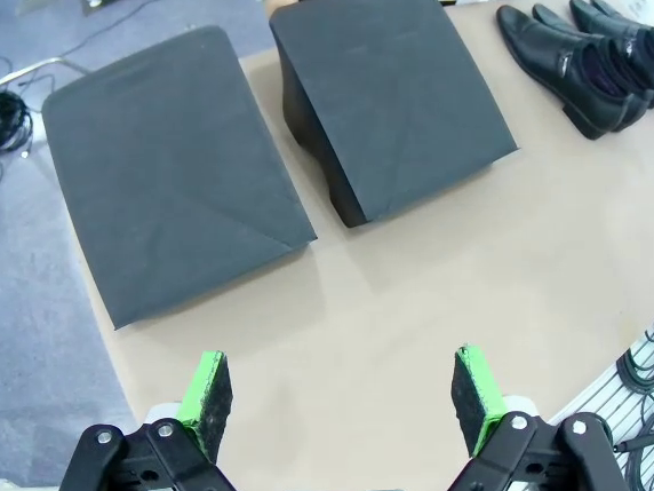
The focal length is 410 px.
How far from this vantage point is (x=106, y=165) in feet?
1.153

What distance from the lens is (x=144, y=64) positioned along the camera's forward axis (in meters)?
0.362

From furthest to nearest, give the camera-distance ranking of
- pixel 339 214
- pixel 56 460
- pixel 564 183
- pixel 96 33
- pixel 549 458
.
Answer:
1. pixel 96 33
2. pixel 56 460
3. pixel 564 183
4. pixel 339 214
5. pixel 549 458

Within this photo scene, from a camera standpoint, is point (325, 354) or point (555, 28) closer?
point (325, 354)

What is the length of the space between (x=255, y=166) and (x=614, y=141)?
575 millimetres

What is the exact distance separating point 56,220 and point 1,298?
1.227 ft

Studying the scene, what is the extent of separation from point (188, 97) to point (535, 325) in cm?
46.5

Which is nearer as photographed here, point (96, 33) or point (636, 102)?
point (636, 102)

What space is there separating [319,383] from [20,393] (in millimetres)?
1336

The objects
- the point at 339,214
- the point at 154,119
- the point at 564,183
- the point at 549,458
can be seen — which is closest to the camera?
the point at 549,458

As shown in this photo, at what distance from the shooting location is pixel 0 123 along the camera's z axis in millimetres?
1337

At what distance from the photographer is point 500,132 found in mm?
445

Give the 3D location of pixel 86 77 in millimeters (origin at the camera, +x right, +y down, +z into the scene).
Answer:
(-245, -171, 347)

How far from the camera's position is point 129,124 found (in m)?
0.357

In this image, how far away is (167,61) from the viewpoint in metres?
0.367

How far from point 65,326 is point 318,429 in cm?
118.6

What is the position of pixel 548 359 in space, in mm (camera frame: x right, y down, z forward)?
(270, 140, 442)

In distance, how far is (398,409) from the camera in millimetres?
413

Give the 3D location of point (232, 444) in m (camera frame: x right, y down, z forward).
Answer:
(-0.098, 0.207, 0.388)

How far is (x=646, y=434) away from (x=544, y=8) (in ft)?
2.640

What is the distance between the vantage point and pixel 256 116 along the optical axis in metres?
0.385

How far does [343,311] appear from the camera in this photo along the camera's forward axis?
43.7cm

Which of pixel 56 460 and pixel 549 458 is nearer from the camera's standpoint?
pixel 549 458
